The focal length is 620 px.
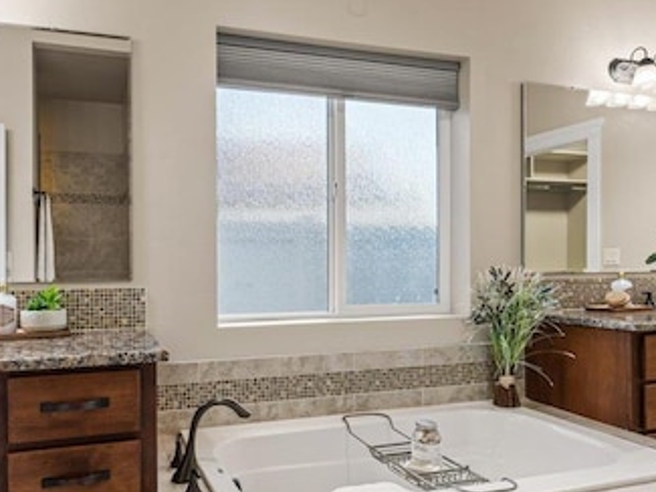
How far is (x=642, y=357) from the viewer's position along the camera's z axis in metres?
2.53

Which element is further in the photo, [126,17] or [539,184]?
[539,184]

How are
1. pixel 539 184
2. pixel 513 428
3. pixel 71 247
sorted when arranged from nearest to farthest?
1. pixel 71 247
2. pixel 513 428
3. pixel 539 184

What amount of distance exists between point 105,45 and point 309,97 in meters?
0.88

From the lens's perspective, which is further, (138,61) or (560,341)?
(560,341)

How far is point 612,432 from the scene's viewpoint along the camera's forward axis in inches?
94.3

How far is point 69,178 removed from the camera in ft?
7.07

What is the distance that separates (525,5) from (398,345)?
1.68 meters

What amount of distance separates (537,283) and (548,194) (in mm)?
492

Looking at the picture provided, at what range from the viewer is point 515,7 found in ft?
9.90

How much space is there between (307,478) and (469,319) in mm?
1040

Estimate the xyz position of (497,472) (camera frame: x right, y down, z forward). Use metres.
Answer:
(0.66, 0.90, 2.48)

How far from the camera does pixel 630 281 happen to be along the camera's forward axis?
10.7 ft

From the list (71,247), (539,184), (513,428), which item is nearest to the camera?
(71,247)

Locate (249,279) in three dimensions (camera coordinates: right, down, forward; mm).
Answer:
(-338, 144, 2600)

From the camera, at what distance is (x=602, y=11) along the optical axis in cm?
327

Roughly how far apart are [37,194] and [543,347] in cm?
223

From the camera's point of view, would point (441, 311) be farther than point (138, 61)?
Yes

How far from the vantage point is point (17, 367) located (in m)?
1.54

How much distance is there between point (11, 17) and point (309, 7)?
3.71 feet

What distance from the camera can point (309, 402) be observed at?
8.19ft

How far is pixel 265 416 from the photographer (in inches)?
94.8

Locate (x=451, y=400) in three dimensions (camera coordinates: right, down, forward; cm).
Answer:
(53, 68, 276)
